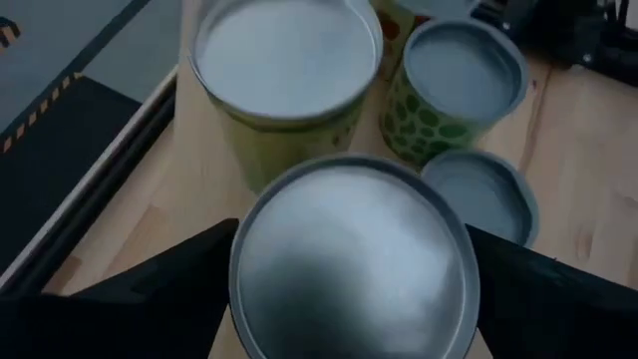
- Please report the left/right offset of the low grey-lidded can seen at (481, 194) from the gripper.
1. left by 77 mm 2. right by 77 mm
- 2.
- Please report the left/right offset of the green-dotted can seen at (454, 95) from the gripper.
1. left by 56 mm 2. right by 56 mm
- 2.
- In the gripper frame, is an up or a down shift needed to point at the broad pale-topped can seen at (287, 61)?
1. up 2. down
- 1.
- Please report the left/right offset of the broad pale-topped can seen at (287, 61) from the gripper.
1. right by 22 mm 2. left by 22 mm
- 2.
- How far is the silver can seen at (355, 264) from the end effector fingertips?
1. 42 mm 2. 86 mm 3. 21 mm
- 3.
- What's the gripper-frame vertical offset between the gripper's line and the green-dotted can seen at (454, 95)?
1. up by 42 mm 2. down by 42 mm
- 1.
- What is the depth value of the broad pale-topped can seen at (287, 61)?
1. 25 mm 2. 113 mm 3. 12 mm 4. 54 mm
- 2.
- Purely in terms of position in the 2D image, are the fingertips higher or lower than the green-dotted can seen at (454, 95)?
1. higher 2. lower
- 2.
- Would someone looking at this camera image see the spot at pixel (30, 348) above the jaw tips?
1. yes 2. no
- 2.
